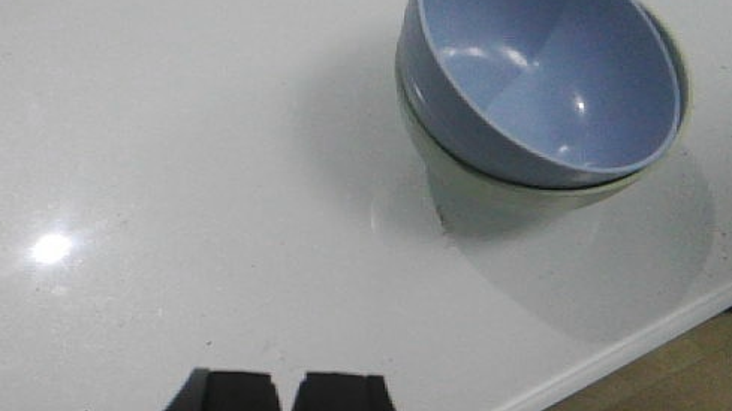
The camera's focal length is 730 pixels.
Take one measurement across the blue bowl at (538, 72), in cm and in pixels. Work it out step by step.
Physical size: about 13.3 cm
Edge pixels: (404, 18), (679, 113)
Size in the image = sqrt((679 - 404)^2 + (113 - 18)^2) = 291 px
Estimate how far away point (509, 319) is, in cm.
35.0
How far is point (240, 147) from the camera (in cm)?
39.1
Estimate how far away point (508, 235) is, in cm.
36.8
